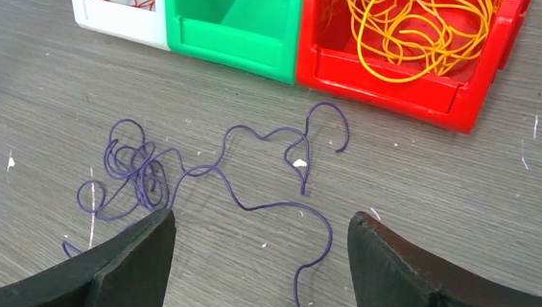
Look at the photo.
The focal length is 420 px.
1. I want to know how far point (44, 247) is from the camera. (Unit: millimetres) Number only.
334
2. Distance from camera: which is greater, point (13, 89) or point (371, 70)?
point (13, 89)
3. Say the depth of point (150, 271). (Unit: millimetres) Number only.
118
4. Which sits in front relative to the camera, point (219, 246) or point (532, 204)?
point (532, 204)
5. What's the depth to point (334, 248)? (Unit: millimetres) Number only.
266
